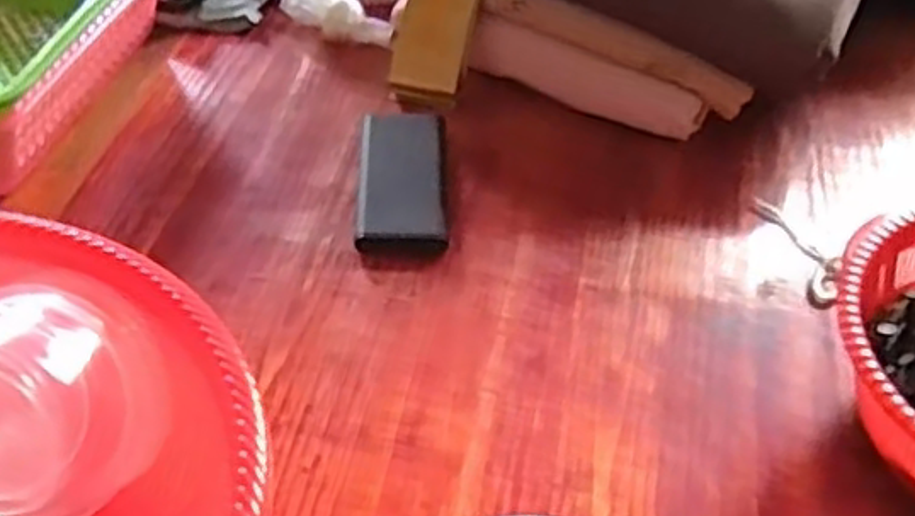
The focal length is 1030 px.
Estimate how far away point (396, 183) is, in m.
0.73
